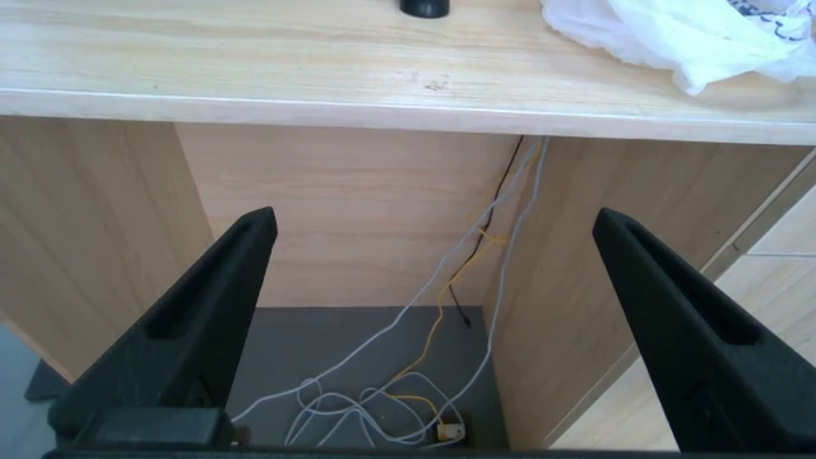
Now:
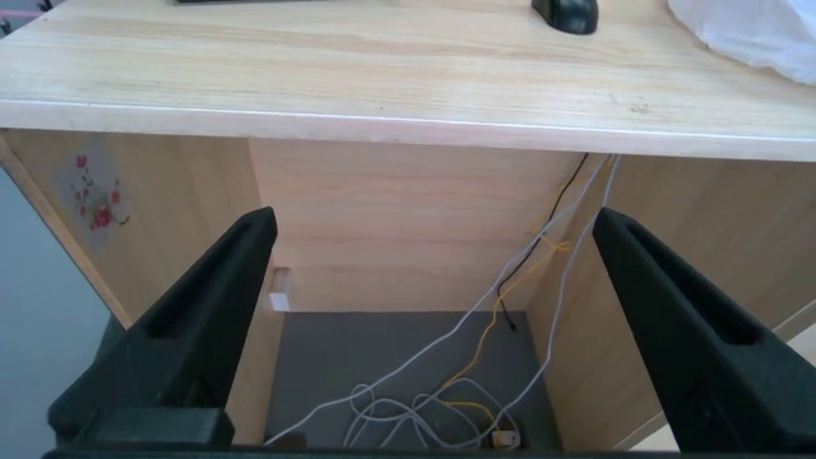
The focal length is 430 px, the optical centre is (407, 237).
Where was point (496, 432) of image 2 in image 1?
[441, 425]
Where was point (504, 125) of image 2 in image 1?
[276, 100]
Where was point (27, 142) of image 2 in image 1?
out of view
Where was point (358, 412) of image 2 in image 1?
[304, 405]
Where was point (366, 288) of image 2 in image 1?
[316, 283]
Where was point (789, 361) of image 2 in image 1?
on the gripper
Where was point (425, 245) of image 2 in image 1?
[368, 239]
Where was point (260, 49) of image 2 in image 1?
[72, 30]
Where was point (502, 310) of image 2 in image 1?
[455, 305]
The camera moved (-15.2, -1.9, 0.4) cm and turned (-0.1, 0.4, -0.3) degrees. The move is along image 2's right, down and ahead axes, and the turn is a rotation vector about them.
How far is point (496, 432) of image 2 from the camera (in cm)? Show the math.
Match in image 1: (441, 425)
Lens distortion: small
Without the rotation = (441, 425) rotated by (0.1, -0.4, 0.3) degrees = (437, 424)
Parallax in x = 437 - 496 = -59 px
Pixels from centre = 437 - 407 = 30 px
Depth = (focal length · move right - pixels from centre · move ahead) / parallax = (430 · (-15.2) - 30 · 0.4) / (-59) = (-6536 - 12) / (-59) = -6548 / (-59) = 111.0 cm
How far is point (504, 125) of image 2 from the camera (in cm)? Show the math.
Match in image 1: (276, 100)
Lens distortion: small
Without the rotation = (276, 100) rotated by (0.1, -0.4, 0.3) degrees = (273, 98)
Parallax in x = 273 - 504 = -231 px
Pixels from centre = 273 - 407 = -134 px
Depth = (focal length · move right - pixels from centre · move ahead) / parallax = (430 · (-15.2) - (-134) · 0.4) / (-231) = (-6536 - (-53.6)) / (-231) = -6482.4 / (-231) = 28.1 cm
